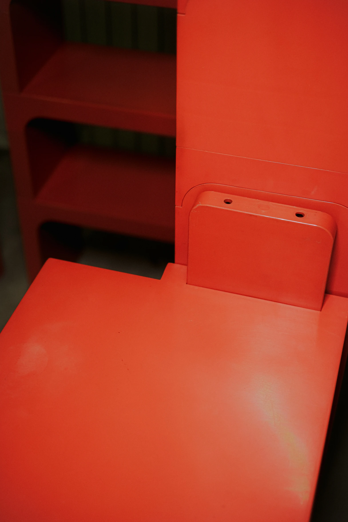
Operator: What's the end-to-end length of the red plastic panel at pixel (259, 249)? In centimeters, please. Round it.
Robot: 20 centimeters
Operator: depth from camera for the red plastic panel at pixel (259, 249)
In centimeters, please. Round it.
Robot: 113 centimeters
